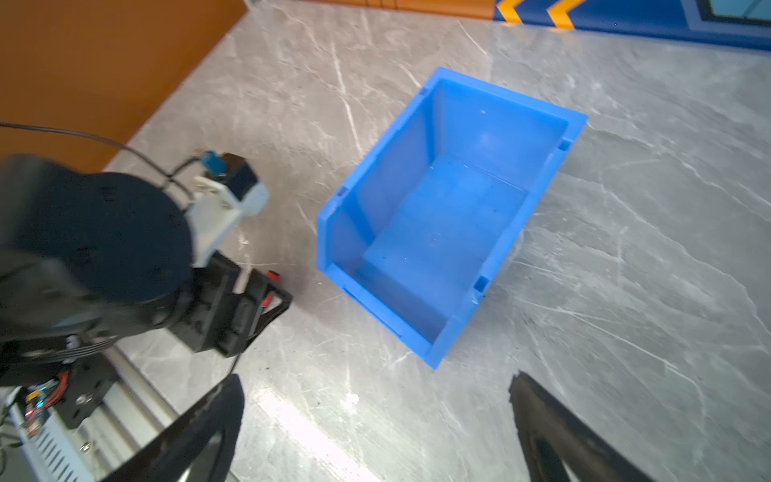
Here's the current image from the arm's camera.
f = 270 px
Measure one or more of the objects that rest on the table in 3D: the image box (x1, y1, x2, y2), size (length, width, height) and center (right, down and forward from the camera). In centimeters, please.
1. blue plastic bin: [317, 68, 587, 369], [23.2, 14.9, 11.2], [5.6, -2.5, 28.5] cm

